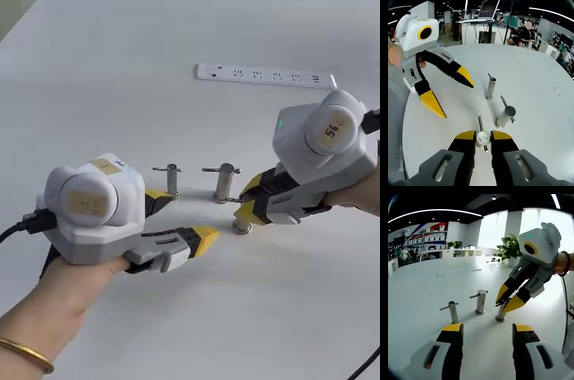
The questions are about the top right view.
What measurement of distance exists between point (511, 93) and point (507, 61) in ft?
0.623

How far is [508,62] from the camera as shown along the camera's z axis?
1.116 feet

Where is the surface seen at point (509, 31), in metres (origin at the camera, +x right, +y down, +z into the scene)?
(0.709, -1.494, 1.495)

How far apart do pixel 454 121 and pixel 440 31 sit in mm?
4693

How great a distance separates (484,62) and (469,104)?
7.88 inches

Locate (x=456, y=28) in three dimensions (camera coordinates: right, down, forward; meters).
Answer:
(-0.965, -2.583, 2.444)

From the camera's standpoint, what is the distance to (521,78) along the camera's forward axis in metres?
0.280

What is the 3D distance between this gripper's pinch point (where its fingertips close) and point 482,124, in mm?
45

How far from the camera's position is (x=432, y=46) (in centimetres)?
12.9

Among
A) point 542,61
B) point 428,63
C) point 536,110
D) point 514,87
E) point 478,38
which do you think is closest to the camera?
point 536,110

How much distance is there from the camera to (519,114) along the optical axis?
18.9cm

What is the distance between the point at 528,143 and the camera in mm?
142

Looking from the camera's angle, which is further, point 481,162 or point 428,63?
point 428,63

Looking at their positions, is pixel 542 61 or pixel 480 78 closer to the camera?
pixel 480 78

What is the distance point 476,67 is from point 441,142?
0.265 metres

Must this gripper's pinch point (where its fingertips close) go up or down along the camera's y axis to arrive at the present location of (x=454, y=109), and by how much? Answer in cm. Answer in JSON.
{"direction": "up", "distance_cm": 2.5}

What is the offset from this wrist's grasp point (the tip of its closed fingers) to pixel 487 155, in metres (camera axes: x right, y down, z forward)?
(0.013, 0.061, 0.003)

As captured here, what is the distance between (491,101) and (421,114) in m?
0.190

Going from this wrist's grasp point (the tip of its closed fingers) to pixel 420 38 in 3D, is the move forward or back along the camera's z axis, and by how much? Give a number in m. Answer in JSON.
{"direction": "back", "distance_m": 0.043}

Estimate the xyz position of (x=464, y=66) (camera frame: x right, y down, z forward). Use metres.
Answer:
(-0.060, -0.099, 0.296)

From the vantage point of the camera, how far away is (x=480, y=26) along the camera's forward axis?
139.0cm

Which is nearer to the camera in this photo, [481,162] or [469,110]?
[481,162]

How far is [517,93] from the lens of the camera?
0.766ft

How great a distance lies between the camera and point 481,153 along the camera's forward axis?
131 mm

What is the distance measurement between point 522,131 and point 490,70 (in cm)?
22.7

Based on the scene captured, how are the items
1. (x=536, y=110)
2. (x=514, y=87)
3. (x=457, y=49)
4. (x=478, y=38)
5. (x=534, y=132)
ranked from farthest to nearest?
(x=478, y=38), (x=457, y=49), (x=514, y=87), (x=536, y=110), (x=534, y=132)

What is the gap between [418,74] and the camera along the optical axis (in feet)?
0.335
